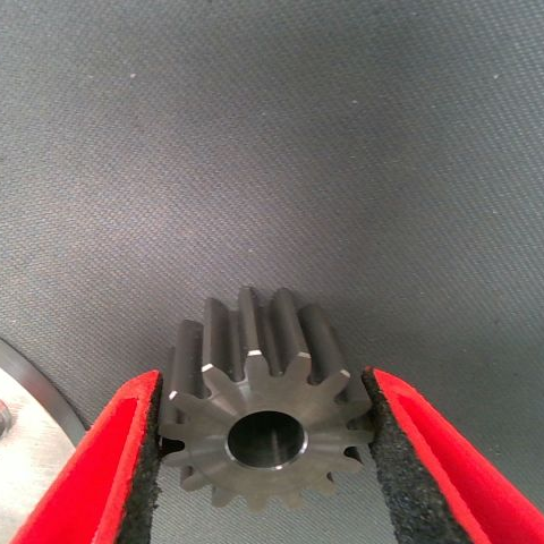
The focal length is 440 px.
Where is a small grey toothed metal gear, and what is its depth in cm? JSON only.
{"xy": [264, 408], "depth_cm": 7.8}
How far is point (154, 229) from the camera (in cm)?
8.9
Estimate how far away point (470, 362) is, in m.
0.106
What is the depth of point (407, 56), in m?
0.077
